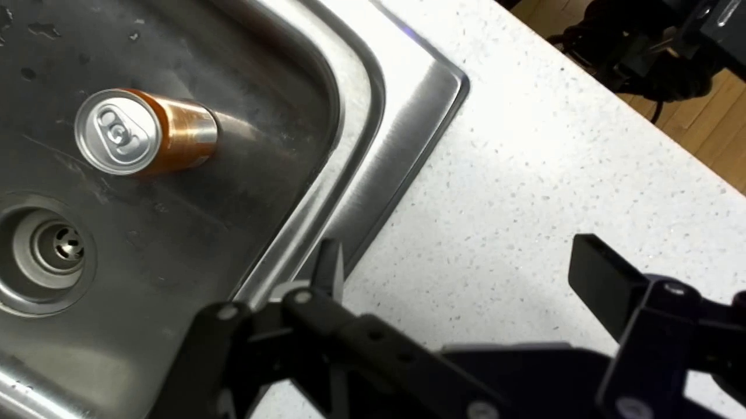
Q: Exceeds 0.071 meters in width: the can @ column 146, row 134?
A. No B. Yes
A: A
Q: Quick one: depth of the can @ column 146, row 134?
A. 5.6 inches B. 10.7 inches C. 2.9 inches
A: B
